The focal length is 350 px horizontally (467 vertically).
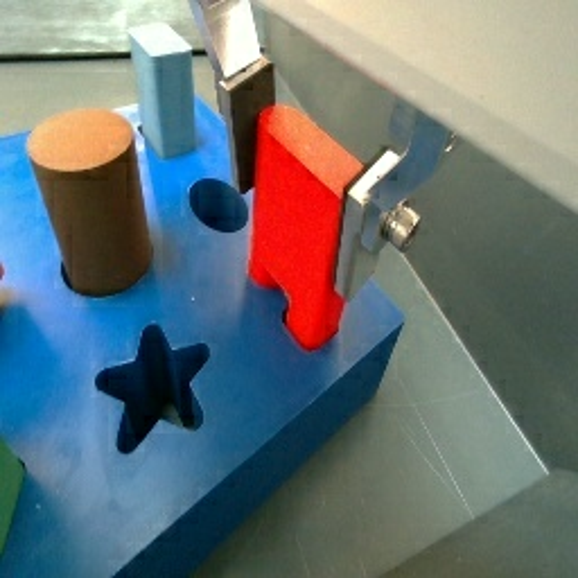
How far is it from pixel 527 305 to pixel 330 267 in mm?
142

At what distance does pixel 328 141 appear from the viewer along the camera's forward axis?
0.138 metres

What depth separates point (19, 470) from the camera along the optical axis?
11.5 centimetres

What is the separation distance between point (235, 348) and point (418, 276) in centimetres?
17.0

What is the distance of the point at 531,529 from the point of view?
0.154 metres

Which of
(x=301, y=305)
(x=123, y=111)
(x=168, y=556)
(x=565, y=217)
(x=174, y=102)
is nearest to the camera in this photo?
(x=168, y=556)

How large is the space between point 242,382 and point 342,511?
0.073m

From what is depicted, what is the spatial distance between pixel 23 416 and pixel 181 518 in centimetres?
6.7

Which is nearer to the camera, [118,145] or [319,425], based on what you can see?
[118,145]

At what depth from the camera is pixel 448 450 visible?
194 millimetres

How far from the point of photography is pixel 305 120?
14.5cm

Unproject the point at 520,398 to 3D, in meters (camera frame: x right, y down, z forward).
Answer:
(0.140, 0.049, 0.205)

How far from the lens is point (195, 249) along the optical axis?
18.9cm

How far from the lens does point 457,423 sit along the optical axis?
20.4 centimetres

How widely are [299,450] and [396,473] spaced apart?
0.057 meters

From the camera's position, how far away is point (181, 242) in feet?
0.624

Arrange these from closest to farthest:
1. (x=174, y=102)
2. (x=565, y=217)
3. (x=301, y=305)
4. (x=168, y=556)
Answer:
(x=168, y=556) → (x=301, y=305) → (x=565, y=217) → (x=174, y=102)

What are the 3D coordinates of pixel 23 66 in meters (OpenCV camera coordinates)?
(-0.301, -0.194, 0.406)

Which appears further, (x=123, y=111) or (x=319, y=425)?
(x=123, y=111)

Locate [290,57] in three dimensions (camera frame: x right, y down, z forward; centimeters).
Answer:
(1.0, -21.7, 43.7)

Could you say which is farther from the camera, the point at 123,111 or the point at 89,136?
the point at 123,111

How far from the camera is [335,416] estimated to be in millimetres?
179
